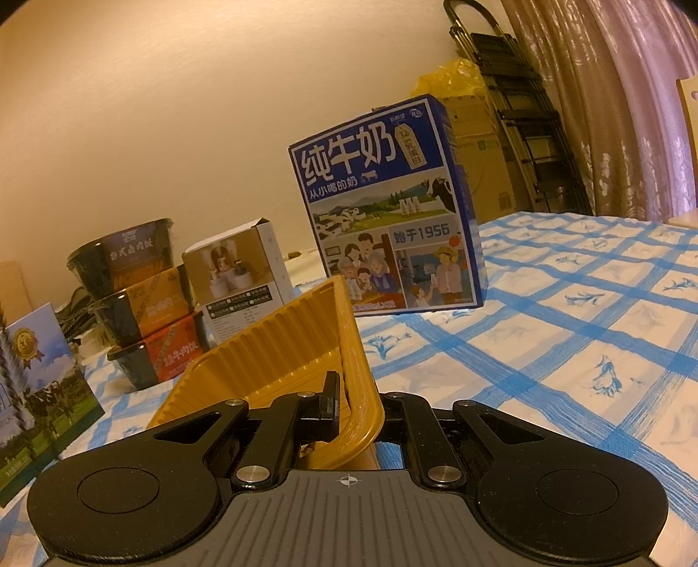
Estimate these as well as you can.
The actual distance between the small white box seen at x=240, y=279 and the blue-checked tablecloth seen at x=567, y=332 is close to 45 centimetres.
Taking depth into account, the blue milk carton seen at x=384, y=210 and the ribbed yellow tray seen at x=279, y=362 are 24 centimetres apart.
In terms of distance to the camera, between the blue milk carton seen at x=384, y=210 and the blue-checked tablecloth seen at x=567, y=332 the larger belongs to the blue milk carton.
